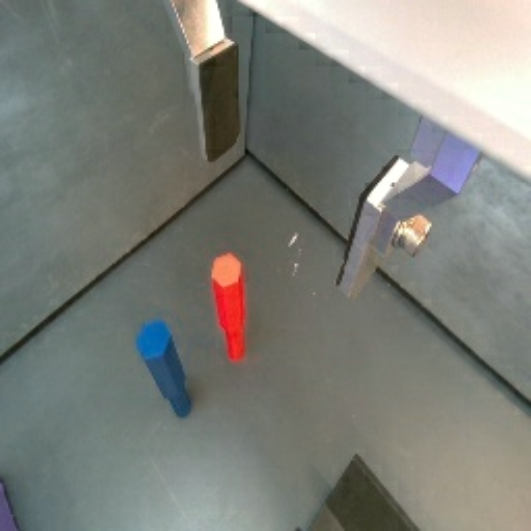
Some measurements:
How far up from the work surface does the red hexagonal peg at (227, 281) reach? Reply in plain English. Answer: I'd say 100 mm.
